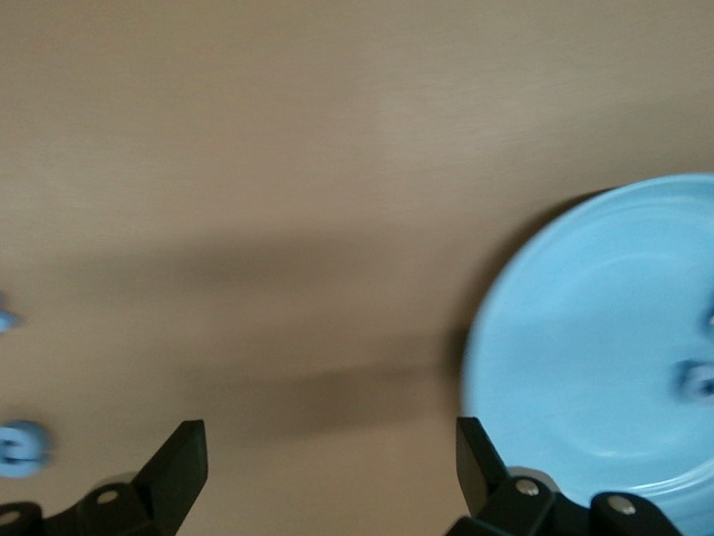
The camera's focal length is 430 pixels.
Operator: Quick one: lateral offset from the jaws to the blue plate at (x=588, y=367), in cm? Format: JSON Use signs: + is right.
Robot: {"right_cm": 13.6}
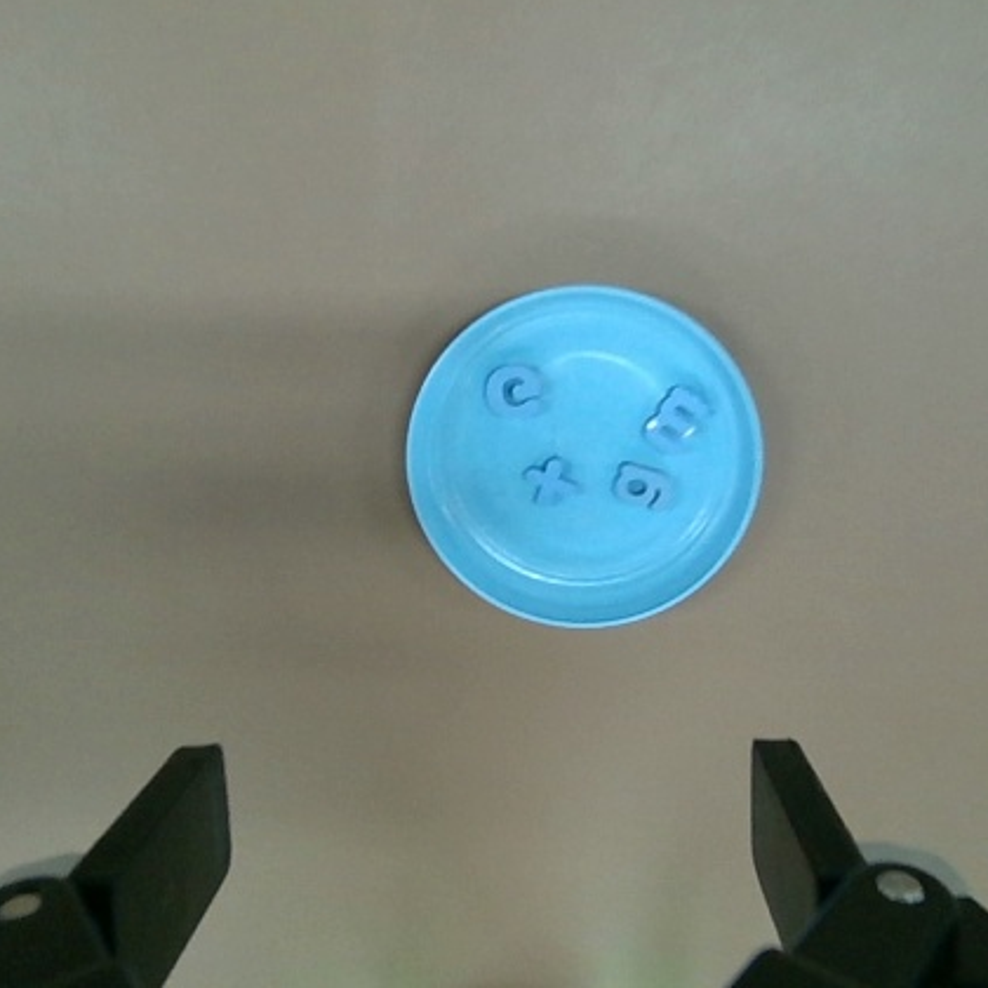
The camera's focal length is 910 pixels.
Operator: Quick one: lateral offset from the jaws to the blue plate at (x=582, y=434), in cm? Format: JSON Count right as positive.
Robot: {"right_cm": 3.3}
